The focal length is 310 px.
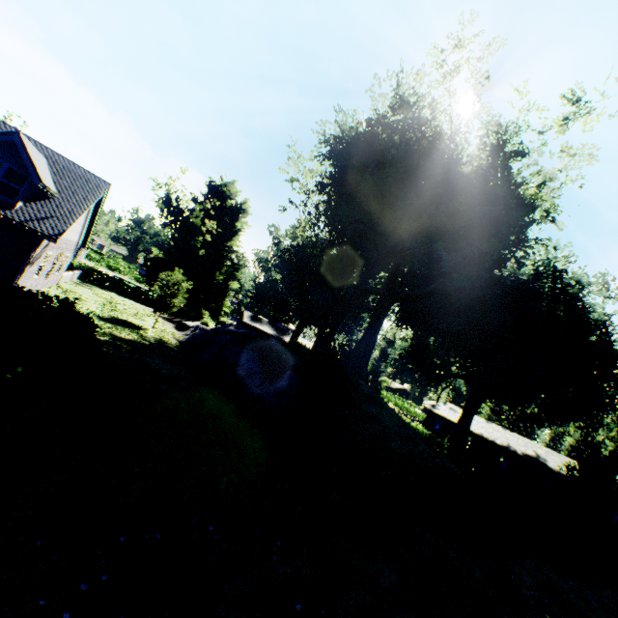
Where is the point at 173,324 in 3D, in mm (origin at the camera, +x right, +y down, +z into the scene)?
(-13961, 1640, 31797)

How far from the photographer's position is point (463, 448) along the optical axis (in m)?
38.5

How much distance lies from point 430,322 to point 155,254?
43835mm

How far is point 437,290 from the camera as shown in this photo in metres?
31.6

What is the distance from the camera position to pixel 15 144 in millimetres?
13914

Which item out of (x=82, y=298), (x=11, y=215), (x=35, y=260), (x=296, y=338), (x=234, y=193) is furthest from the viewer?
(x=296, y=338)

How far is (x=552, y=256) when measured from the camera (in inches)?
1174

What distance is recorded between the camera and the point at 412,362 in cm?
4500

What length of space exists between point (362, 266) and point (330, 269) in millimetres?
4300

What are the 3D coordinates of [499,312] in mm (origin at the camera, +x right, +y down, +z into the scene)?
(18265, 324, 29594)

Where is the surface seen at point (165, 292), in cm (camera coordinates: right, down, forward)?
(-1105, -130, 2381)

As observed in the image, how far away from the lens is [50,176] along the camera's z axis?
16.6 metres

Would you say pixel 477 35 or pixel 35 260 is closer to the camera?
pixel 35 260

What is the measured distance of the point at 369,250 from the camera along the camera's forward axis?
111 feet

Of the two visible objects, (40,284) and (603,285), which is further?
(603,285)

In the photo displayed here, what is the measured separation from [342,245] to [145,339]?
961 inches

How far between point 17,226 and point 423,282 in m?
33.4

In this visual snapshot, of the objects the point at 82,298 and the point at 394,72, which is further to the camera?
the point at 394,72

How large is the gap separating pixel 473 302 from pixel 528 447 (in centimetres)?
2459

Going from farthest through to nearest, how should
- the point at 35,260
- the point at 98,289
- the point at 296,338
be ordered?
1. the point at 296,338
2. the point at 98,289
3. the point at 35,260

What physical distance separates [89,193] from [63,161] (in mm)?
2580

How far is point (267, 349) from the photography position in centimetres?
2178

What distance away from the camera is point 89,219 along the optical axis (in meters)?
21.6
